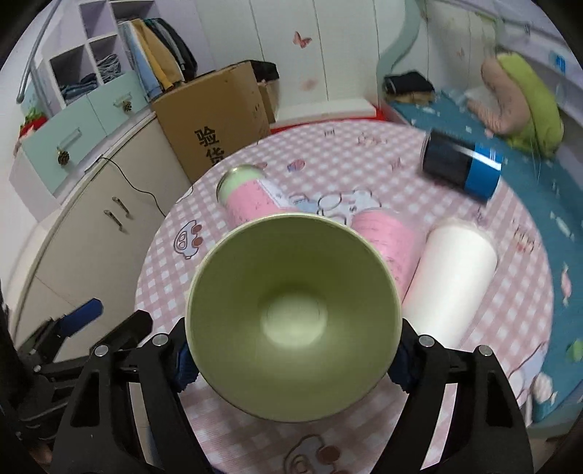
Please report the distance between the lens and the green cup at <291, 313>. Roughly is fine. Somewhere near 13 centimetres.
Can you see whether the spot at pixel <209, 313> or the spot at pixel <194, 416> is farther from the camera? The spot at pixel <194, 416> lies farther out.
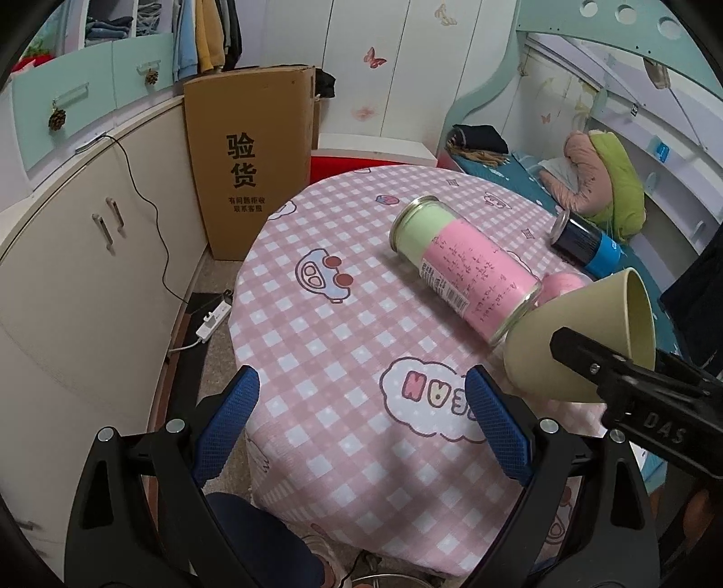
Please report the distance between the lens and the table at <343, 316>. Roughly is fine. Somewhere near 22 centimetres.
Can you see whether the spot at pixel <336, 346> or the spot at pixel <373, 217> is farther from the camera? The spot at pixel <373, 217> lies farther out.
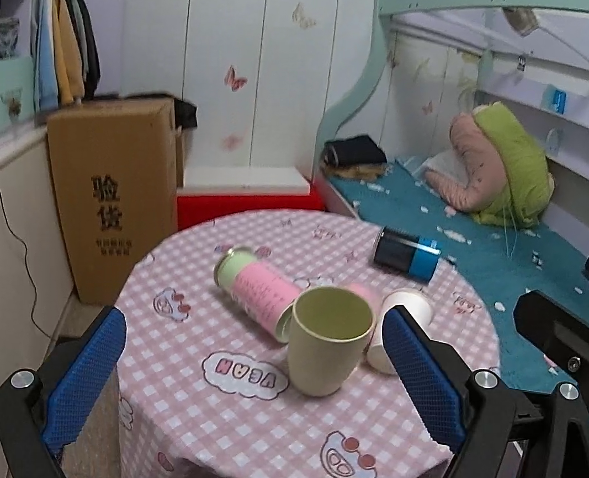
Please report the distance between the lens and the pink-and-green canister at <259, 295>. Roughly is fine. Somewhere near 40 centimetres.
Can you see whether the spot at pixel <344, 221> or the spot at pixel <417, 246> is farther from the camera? The spot at pixel <344, 221> lies farther out.
